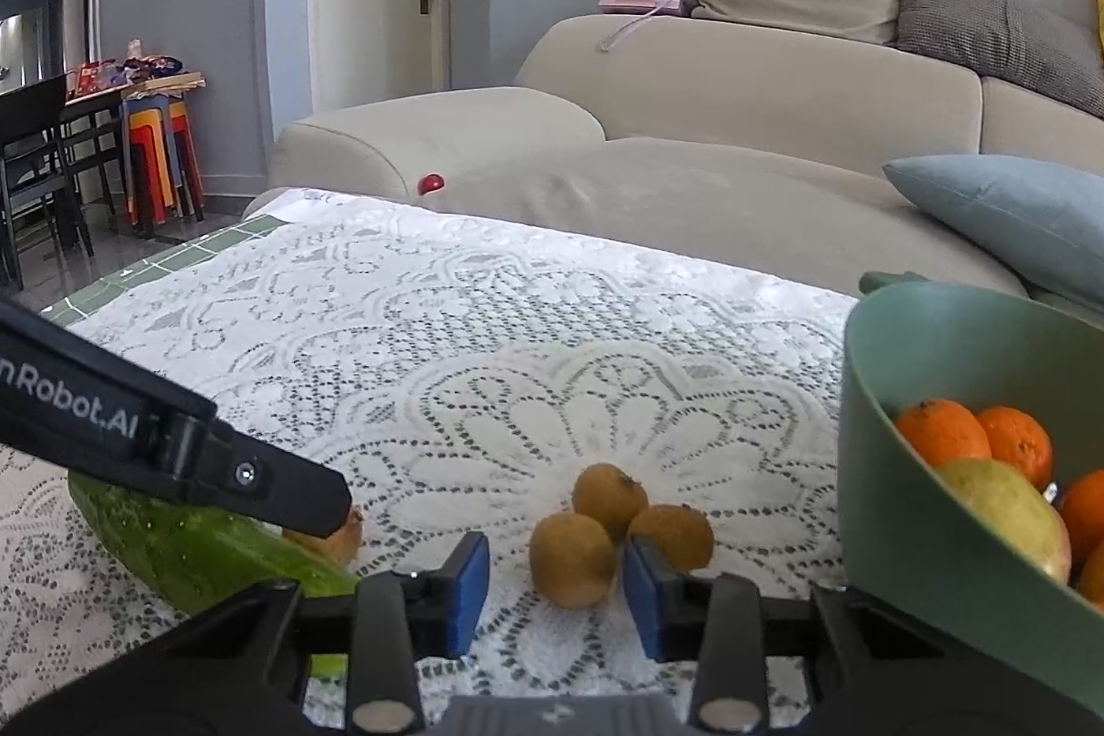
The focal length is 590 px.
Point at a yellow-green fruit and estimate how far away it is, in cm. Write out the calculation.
Pixel: (573, 556)
Endpoints: (574, 512), (574, 608)
Size in the image = 608 − 512 = 96 px
Real size ≈ 2.8 cm
Depth = focal length × real size ÷ size in the image = 590 × 2.8 ÷ 96 = 17.2 cm
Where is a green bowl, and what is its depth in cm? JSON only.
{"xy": [897, 492], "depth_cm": 11.1}
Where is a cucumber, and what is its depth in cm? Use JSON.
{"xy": [196, 556], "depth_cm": 13.7}
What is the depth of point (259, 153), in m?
1.986
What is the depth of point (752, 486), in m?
0.219
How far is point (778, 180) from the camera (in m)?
0.647
